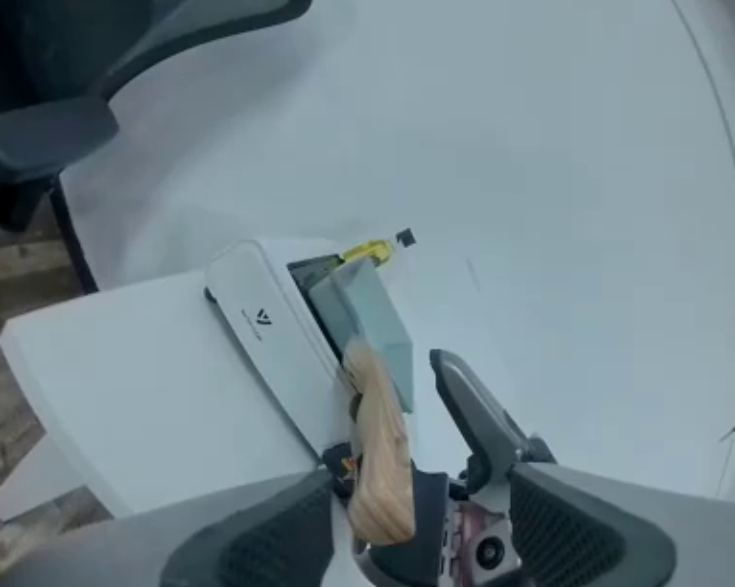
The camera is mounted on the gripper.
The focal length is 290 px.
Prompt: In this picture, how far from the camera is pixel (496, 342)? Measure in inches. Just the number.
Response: 26.4

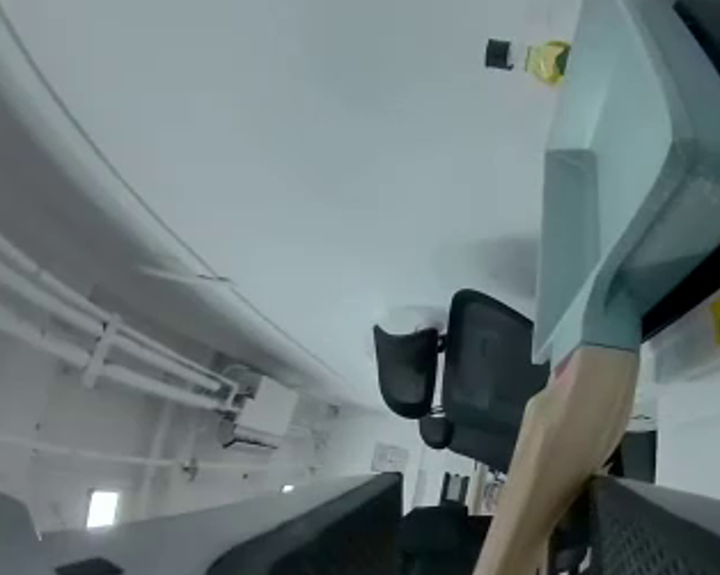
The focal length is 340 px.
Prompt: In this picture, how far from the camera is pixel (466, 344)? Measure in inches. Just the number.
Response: 33.6

